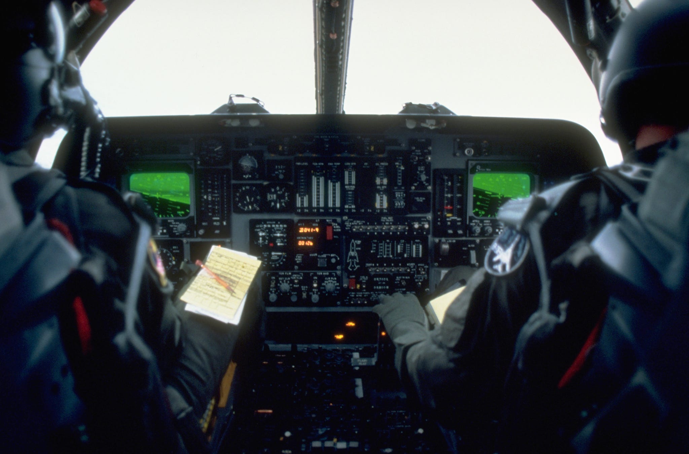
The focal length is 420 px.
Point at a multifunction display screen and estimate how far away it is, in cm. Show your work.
Position in the image: (164, 192)
Endpoints: (130, 176), (190, 204)
Apparent span = √((190 - 130)² + (204 - 176)²) = 66 px
Actual span ≈ 21.6 cm
Depth = focal length × actual span / apparent span = 420 × 21.6 / 66 = 137.5 cm
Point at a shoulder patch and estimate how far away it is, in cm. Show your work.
Position in the image: (507, 252)
Endpoints: (490, 273), (521, 233)
Apparent span = √((521 - 490)² + (273 - 233)²) = 51 px
Actual span ≈ 8.3 cm
Depth = focal length × actual span / apparent span = 420 × 8.3 / 51 = 68.4 cm
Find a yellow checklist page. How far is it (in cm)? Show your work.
Position in the image: (222, 284)
Endpoints: (200, 313), (245, 253)
Apparent span = √((245 - 200)² + (313 - 253)²) = 75 px
Actual span ≈ 18.9 cm
Depth = focal length × actual span / apparent span = 420 × 18.9 / 75 = 105.8 cm
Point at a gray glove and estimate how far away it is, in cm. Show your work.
Position in the image: (400, 313)
Endpoints: (373, 306), (425, 320)
Apparent span = √((425 - 373)² + (320 - 306)²) = 54 px
Actual span ≈ 14.6 cm
Depth = focal length × actual span / apparent span = 420 × 14.6 / 54 = 113.6 cm
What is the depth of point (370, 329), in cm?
142.9
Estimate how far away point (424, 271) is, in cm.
140.5
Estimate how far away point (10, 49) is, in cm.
62.1
